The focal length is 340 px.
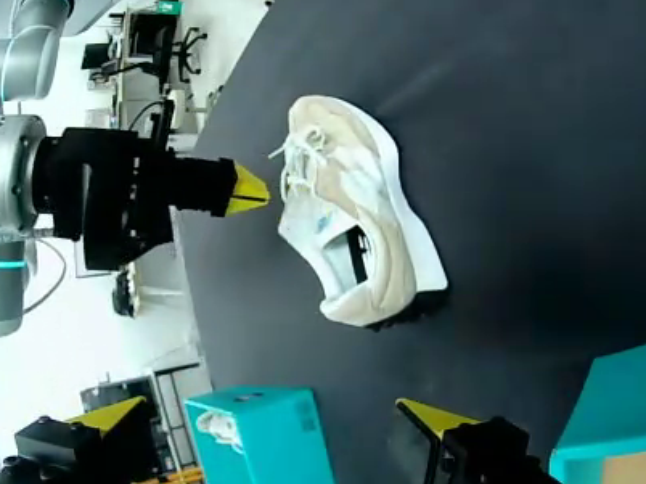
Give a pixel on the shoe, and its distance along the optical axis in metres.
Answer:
[363,227], 0.296 metres

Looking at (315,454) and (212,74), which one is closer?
(315,454)

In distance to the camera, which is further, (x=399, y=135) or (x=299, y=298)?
(x=299, y=298)

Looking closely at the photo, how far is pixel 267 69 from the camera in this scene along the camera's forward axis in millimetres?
552

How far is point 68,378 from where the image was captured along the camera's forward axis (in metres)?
2.231

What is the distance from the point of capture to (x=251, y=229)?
642 mm

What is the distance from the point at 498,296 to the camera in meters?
0.277

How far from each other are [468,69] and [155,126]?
281mm

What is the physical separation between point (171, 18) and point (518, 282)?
5383 mm

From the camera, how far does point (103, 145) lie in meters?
0.198

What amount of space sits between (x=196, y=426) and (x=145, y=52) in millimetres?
3840

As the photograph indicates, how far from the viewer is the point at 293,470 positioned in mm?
439

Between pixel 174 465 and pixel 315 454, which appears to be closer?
pixel 315 454

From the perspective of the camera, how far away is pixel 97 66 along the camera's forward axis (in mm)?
3383

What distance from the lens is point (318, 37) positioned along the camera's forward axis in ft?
1.436

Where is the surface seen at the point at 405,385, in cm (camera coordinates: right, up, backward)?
(10.1, -16.3, -36.4)

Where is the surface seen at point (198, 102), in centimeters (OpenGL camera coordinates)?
(-120.6, 145.4, -308.4)

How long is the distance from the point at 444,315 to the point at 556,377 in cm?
13.4
